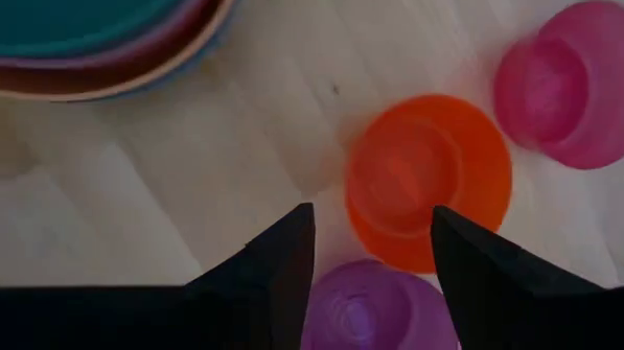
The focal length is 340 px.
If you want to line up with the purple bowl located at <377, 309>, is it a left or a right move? Relative to the gripper, the purple bowl located at <377, 309> is on the right.
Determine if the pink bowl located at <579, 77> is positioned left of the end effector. no
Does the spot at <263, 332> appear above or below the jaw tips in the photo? In the photo, the spot at <263, 332> is below the jaw tips.
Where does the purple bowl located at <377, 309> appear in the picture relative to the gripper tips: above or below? The purple bowl located at <377, 309> appears below the gripper tips in the picture.
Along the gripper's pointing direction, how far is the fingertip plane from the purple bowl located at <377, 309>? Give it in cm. To be level with the purple bowl located at <377, 309>, the gripper must still advance 12 cm.
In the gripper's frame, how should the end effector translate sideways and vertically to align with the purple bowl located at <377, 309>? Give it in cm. The alignment correction needed for the purple bowl located at <377, 309> in gripper coordinates is 2 cm to the right and 15 cm down.
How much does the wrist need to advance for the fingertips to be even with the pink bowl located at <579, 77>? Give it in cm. Along the tool axis, the pink bowl located at <579, 77> sits beyond the tool tip by 20 cm.
